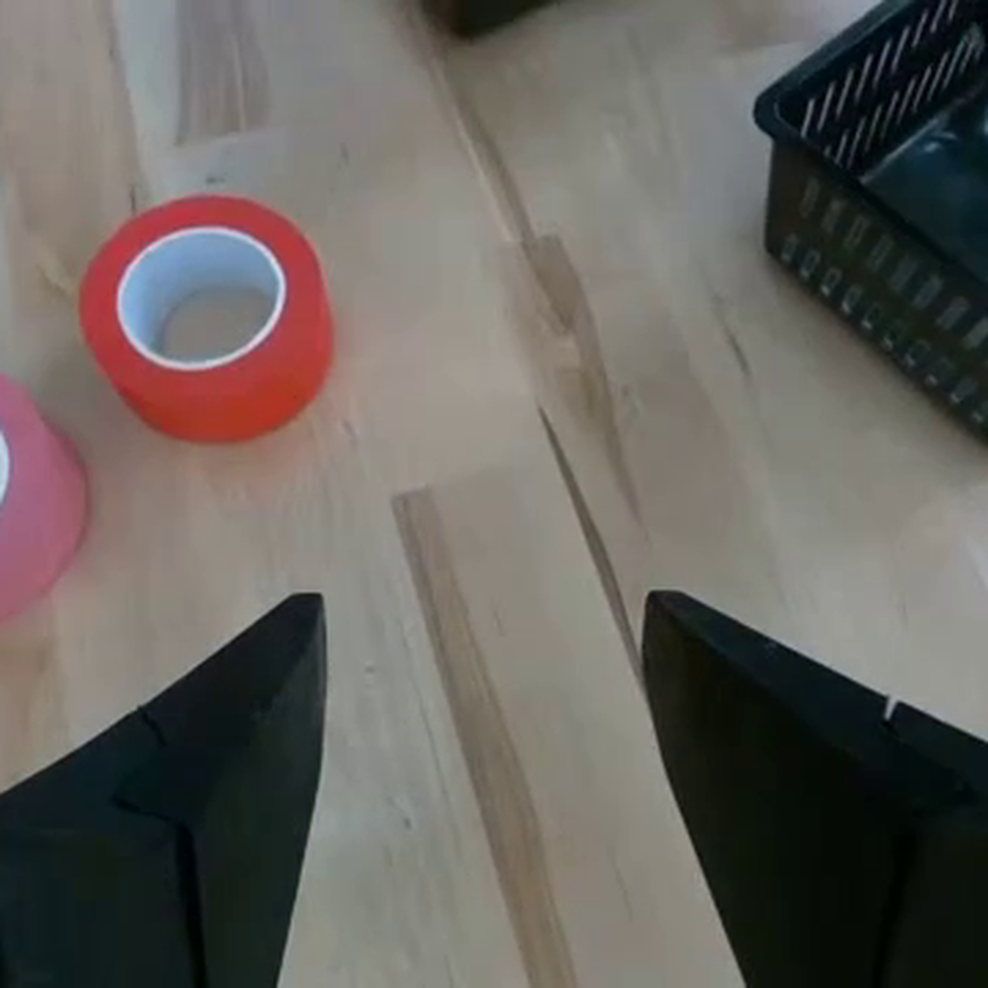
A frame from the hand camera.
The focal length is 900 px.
How wide is the red tape roll at (209, 242), for grasping purposes? About 5.8 cm.
